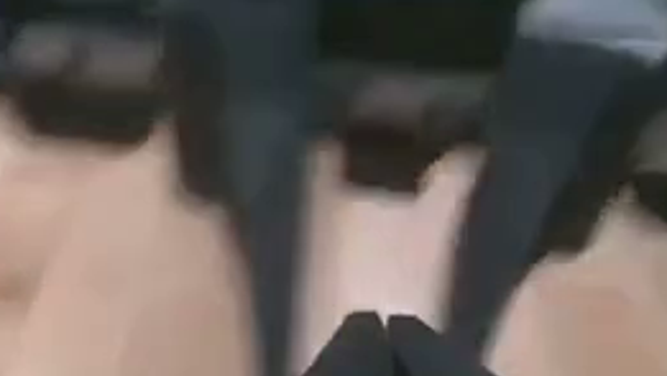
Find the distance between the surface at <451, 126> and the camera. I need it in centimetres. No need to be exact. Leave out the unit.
18

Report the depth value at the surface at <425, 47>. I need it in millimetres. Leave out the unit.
174

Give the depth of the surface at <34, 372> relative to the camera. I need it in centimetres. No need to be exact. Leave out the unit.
33

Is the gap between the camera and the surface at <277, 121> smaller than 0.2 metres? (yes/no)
yes

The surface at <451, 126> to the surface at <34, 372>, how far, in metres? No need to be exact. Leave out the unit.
0.23

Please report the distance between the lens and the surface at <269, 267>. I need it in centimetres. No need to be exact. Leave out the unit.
14

